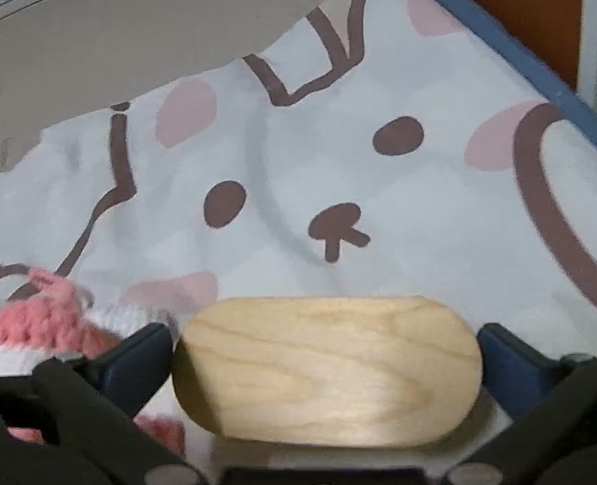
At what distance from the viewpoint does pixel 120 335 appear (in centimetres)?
18.7

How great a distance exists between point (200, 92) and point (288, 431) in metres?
0.239

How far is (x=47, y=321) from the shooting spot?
0.565ft

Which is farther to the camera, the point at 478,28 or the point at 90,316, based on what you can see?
the point at 478,28

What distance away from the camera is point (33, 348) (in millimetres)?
165

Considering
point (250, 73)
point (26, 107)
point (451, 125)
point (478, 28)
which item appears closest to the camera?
point (451, 125)

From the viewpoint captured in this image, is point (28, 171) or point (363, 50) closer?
point (363, 50)

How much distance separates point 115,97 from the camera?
15.61 inches

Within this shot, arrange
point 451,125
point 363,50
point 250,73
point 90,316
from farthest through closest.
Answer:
point 250,73 > point 363,50 > point 451,125 > point 90,316

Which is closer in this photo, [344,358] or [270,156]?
[344,358]

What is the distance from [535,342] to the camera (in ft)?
0.502

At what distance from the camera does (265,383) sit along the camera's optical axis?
125mm

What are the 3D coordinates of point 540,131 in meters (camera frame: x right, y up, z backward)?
(0.096, 0.043, -0.187)

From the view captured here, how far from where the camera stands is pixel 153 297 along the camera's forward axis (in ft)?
0.734

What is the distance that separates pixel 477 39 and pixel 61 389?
23.0 cm

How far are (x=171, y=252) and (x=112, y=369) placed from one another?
134 millimetres

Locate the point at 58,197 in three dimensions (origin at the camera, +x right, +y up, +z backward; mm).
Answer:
(-145, 25, -290)

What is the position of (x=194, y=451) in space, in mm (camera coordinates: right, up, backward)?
(-37, -73, -168)

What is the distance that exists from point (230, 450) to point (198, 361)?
0.048 metres

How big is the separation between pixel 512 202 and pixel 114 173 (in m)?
0.218

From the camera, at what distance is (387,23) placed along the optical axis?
26.4cm

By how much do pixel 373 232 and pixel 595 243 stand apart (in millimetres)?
85

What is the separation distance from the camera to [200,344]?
0.132m
